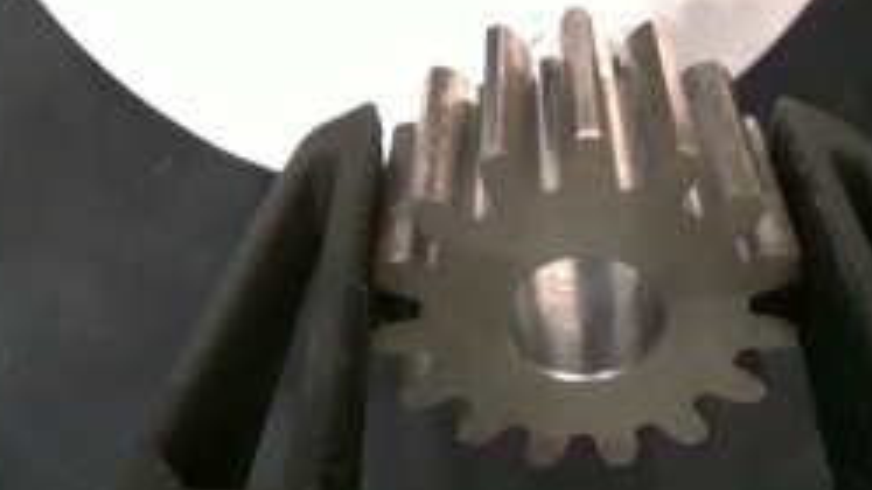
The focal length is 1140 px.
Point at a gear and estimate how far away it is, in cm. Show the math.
Position in the image: (586, 232)
Edges: (383, 231), (796, 246)
Size in pixels = sqrt((796 - 383)^2 + (246 - 231)^2) = 413 px
Real size: about 3.7 cm
Distance from the camera = focal length * real size / size in pixels = 1140 * 3.7 / 413 = 10.2 cm
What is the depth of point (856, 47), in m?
0.171
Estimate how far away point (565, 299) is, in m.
0.116
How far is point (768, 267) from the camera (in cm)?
10.2
